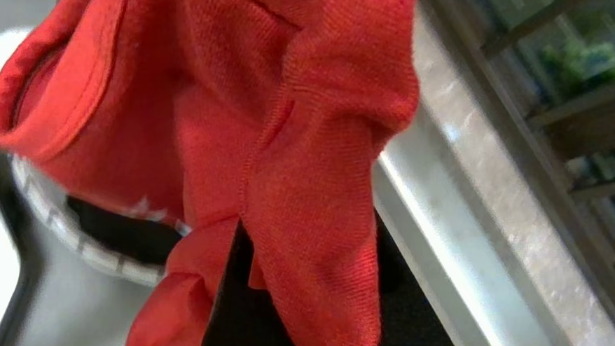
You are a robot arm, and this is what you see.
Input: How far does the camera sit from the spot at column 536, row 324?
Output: 772 millimetres
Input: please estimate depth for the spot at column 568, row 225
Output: 704 millimetres
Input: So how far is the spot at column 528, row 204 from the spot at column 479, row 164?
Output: 92 millimetres
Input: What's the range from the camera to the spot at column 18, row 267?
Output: 495 millimetres
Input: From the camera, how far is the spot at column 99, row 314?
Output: 705 millimetres
